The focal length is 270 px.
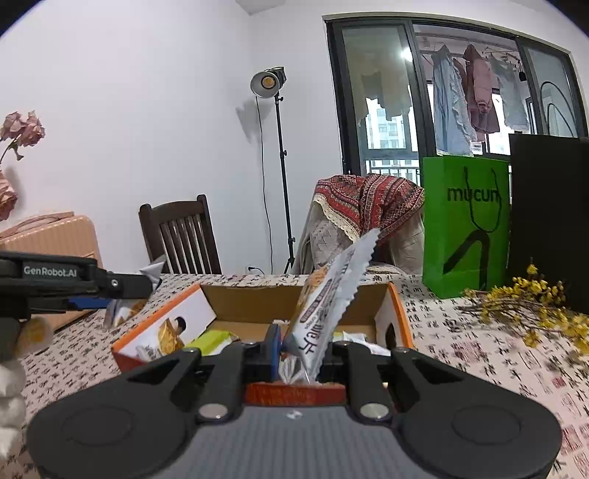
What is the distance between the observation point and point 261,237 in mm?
1927

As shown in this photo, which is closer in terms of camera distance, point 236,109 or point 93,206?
point 93,206

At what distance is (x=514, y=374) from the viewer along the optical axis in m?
0.24

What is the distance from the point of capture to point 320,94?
1640 millimetres

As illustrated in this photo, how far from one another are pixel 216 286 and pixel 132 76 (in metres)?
0.95

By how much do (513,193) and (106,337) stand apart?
83.1 cm

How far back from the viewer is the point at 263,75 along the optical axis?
1.36 meters

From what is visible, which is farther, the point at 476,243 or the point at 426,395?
the point at 476,243

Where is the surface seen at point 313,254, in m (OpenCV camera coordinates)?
(0.074, -0.050, 1.152)

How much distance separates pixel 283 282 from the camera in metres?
0.65

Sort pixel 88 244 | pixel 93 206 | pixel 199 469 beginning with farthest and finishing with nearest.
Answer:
pixel 93 206, pixel 88 244, pixel 199 469

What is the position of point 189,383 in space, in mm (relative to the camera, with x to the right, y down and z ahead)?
(-32, 35, 73)

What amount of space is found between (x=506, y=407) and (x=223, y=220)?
59.79 inches

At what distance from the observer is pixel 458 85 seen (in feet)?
5.78

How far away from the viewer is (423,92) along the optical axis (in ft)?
4.99

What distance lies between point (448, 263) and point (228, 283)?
506 millimetres

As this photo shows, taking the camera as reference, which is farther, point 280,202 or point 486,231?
point 280,202

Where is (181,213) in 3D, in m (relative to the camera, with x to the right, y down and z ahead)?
(-0.487, -0.225, 1.082)

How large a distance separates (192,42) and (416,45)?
5.154 ft

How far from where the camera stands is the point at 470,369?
276 millimetres

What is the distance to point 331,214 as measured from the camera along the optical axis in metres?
1.16

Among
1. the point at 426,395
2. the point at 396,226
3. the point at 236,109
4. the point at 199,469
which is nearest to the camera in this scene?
the point at 199,469

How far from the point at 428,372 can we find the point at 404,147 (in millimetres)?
2187
